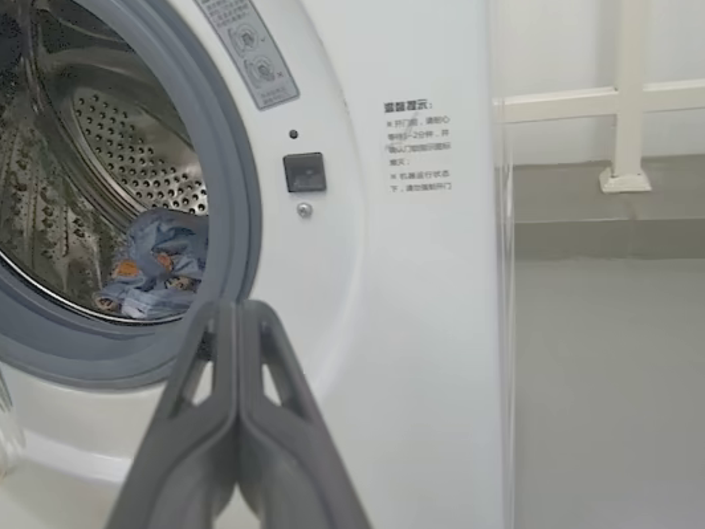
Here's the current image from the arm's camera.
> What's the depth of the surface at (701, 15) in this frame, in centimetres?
115.4 cm.
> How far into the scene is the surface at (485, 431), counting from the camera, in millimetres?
396 mm.
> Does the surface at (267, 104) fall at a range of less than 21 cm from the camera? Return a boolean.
False
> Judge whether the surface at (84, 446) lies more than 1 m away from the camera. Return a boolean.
False
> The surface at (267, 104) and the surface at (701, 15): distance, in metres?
1.049 m.
